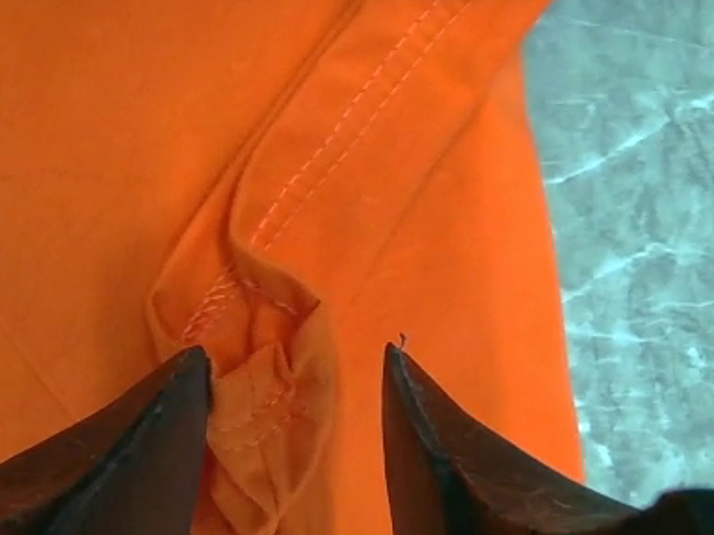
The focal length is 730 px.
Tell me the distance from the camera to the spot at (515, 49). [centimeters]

roughly 19cm

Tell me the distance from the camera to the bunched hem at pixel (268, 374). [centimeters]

roughly 17cm

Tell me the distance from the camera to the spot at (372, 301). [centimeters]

roughly 19cm

